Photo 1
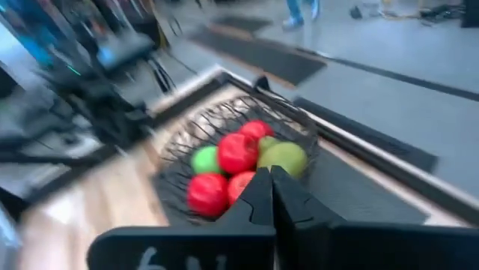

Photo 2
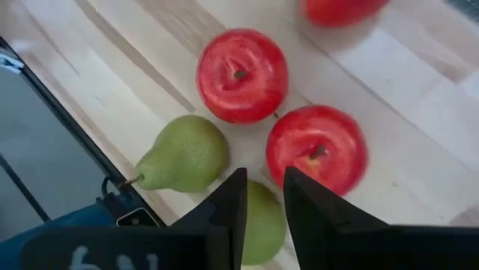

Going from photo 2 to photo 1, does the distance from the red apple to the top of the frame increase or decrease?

increase

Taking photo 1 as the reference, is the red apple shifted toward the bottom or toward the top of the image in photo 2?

toward the top

